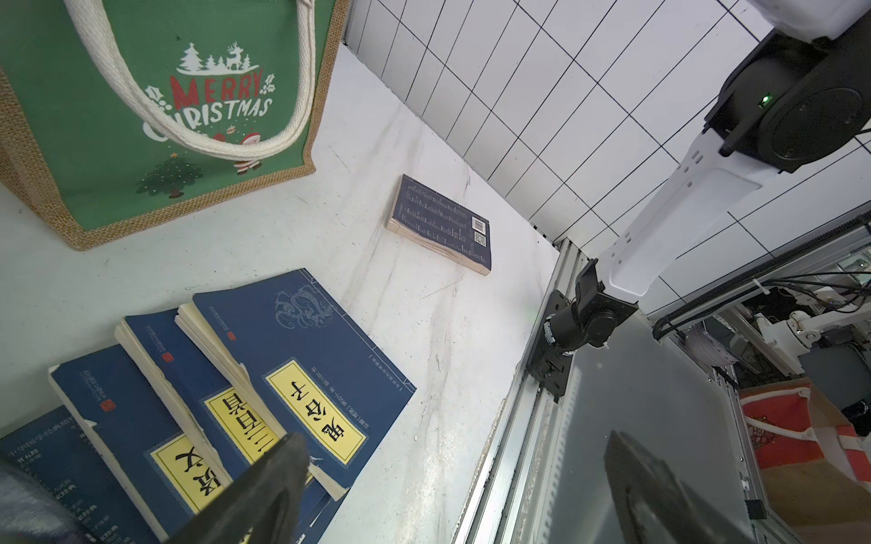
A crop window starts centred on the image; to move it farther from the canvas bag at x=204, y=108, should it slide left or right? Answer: Right.
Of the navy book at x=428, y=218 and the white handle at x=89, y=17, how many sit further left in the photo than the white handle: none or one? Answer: None.
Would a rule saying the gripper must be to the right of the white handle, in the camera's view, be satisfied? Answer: Yes.
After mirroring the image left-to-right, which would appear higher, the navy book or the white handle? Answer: The white handle.
